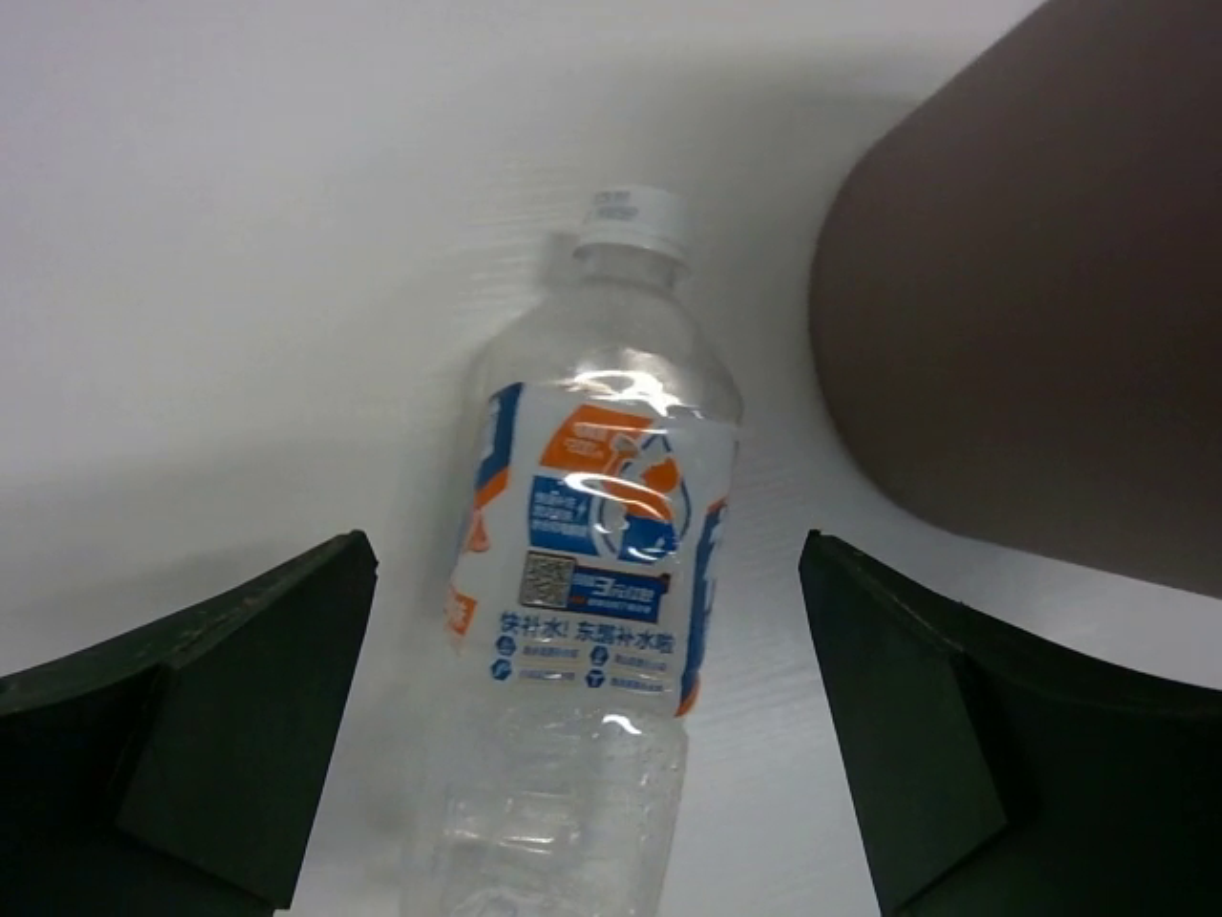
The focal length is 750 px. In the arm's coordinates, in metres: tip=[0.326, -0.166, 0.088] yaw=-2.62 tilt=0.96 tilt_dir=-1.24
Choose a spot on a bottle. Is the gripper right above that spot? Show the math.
Bottle: pixel (579, 602)
Going straight down, the gripper lands at: (557, 545)
Error right in the image ≈ 0.005 m
Error up in the image ≈ -0.013 m
Image right, in the arm's axes = (cos(yaw), sin(yaw)) = (cos(-2.62), sin(-2.62)) = (-0.867, -0.498)
Image up, in the arm's axes = (-sin(yaw), cos(yaw)) = (0.498, -0.867)
Move = error right × image right + error up × image up = 0.005 × (-0.867, -0.498) + (-0.013) × (0.498, -0.867) = (-0.011, 0.009) m
Goal = tip + move = (0.326, -0.166) + (-0.011, 0.009) = (0.315, -0.157) m
Distance to move = √((-0.011)² + 0.009²) = 0.014 m
Lined up (within 0.02 m)? 0.014 < 0.02, so yes
